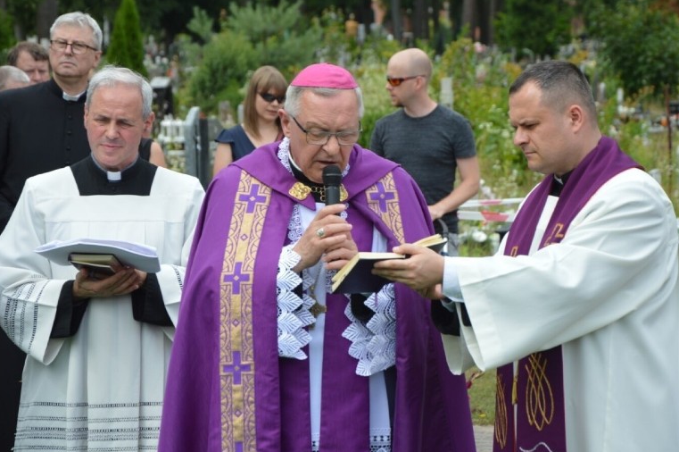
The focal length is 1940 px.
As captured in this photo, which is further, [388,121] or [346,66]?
[346,66]

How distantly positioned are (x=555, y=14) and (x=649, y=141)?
117 ft

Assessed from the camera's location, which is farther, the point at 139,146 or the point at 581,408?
the point at 139,146

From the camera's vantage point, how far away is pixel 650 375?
6132 mm

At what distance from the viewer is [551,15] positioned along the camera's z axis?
198 ft

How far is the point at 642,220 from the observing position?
613cm

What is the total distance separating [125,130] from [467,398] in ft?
5.72

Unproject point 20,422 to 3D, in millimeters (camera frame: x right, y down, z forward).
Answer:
(-1262, 774, 7644)

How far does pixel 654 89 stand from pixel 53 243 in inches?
1154

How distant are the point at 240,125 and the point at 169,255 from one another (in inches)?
208

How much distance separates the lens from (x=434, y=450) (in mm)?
6678

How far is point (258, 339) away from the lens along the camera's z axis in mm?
6353

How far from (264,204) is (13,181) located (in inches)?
107

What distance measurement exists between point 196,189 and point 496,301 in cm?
206

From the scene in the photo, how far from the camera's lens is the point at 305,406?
642 centimetres

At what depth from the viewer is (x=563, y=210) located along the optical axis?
6487mm

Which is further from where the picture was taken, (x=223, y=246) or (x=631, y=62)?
(x=631, y=62)

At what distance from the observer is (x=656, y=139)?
26346 millimetres

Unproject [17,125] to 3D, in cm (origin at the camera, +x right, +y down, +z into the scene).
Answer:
(-152, -47, 910)

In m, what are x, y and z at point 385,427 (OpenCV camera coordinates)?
(0.16, 0.68, 6.53)

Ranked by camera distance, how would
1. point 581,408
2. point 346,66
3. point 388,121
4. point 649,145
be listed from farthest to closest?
1. point 346,66
2. point 649,145
3. point 388,121
4. point 581,408

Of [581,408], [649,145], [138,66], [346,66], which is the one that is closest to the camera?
[581,408]

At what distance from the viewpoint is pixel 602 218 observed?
20.1 ft
